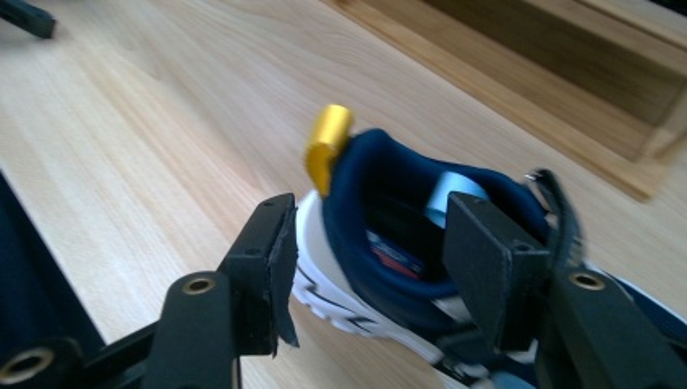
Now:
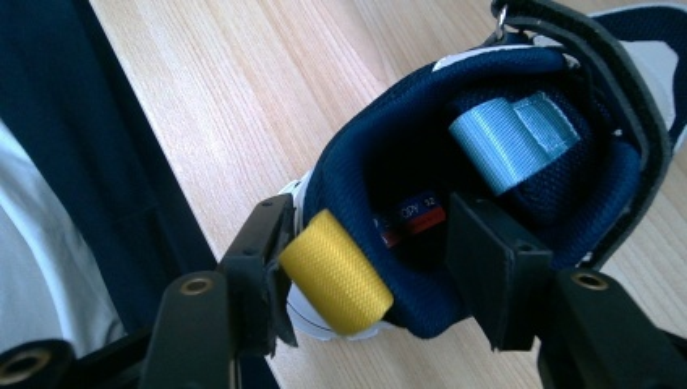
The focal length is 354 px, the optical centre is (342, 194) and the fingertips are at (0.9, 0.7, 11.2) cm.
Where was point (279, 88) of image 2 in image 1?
[172, 207]
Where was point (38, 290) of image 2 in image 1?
out of view
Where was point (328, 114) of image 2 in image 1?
[215, 219]
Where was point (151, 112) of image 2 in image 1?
[57, 249]
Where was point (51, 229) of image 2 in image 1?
out of view
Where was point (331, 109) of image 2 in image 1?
[217, 214]
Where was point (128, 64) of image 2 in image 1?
[37, 214]
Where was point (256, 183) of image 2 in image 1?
[157, 288]
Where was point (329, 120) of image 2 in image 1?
[216, 223]
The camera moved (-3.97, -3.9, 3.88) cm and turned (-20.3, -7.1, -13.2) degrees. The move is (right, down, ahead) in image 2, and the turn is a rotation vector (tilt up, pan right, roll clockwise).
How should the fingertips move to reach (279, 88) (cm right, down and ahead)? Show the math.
Match in image 1: (172, 207)
Lens distortion: small
With the camera's turn undone = (172, 207) rotated by (20.3, 7.1, 13.2) degrees = (230, 45)
Parallax in x = 230 - 279 = -49 px
Pixels from centre = 230 - 342 = -112 px
Depth = (focal length * move right - pixels from centre * move ahead) / parallax = (354 * (-3.97) - (-112) * 3.88) / (-49) = (-1405.38 - (-434.56)) / (-49) = -970.82 / (-49) = 19.8 cm
Right of the camera = (x - centre x) * depth / focal length = (279 - 342) * 19.8 / 354 = -3.5 cm
Down from the camera = (y - centre y) * depth / focal length = (88 - 194) * 19.8 / 354 = -5.9 cm
Offset = (right, down, depth) - fingertips = (-3.5, -5.9, 19.8) - (0.9, 0.7, 11.2) = (-4.4, -6.6, 8.6) cm
Is that point where the fingertips would close? no
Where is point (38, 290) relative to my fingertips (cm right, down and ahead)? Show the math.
Match in image 1: out of view, so can't triangulate
Estimated depth ≈ 18.5 cm
Right of the camera ≈ -16.1 cm
Down from the camera ≈ 5.1 cm
Offset = (right, down, depth) - fingertips = (-16.1, 5.1, 18.5) - (0.9, 0.7, 11.2) = (-17.0, 4.4, 7.3) cm
Is that point where the fingertips would close? no
